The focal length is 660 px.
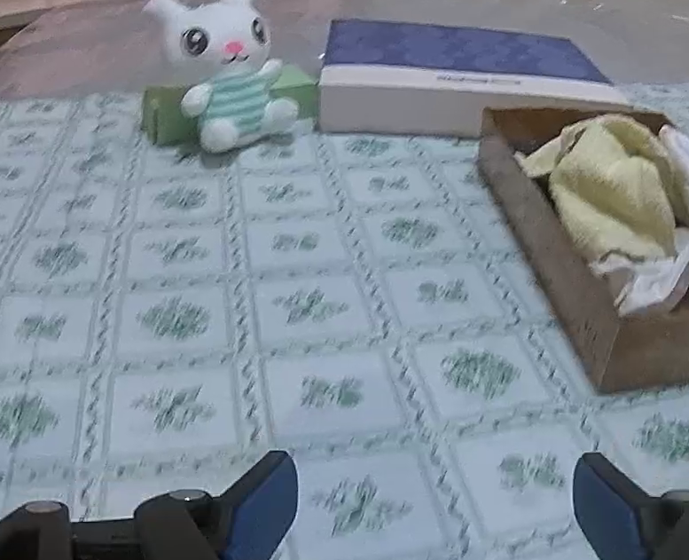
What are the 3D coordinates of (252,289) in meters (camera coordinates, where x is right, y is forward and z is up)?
(-0.070, 0.495, -0.007)

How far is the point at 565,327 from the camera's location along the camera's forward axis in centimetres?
46.7

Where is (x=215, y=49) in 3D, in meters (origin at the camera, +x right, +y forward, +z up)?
(-0.133, 0.630, 0.230)

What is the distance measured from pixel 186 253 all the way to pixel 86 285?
0.09 m

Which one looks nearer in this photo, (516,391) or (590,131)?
(516,391)

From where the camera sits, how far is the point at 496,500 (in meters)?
0.35

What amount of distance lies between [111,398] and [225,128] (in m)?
0.34

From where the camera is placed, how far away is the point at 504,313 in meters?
0.48

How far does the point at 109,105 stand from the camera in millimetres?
775

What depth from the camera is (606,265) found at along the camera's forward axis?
18.42 inches

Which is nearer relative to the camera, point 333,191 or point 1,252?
point 1,252

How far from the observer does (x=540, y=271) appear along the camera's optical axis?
0.51 metres

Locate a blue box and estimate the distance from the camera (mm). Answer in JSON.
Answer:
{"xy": [464, 82], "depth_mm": 711}

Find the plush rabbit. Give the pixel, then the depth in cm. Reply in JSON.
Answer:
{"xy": [224, 74], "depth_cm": 64.4}

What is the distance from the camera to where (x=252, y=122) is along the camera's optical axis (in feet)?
2.22

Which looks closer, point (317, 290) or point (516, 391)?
point (516, 391)

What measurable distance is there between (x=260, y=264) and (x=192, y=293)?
62mm

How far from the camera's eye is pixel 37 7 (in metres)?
1.35

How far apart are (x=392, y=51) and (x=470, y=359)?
1.596 ft

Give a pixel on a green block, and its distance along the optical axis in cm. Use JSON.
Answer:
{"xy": [162, 114], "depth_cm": 68.2}

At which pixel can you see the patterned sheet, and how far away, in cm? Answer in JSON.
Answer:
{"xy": [100, 318], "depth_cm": 46.1}
